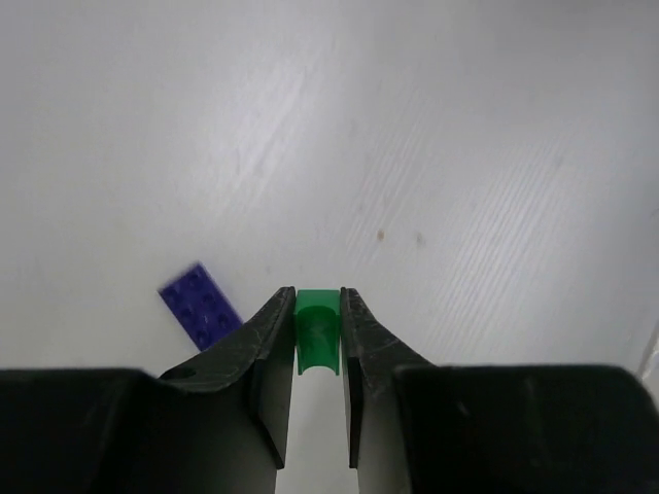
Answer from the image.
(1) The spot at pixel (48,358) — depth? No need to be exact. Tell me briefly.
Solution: Measured from the camera, the spot at pixel (48,358) is 25 centimetres away.
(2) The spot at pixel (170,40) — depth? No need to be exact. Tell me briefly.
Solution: Measured from the camera, the spot at pixel (170,40) is 27 centimetres away.
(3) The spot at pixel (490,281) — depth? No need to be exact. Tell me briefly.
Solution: Measured from the camera, the spot at pixel (490,281) is 28 centimetres away.
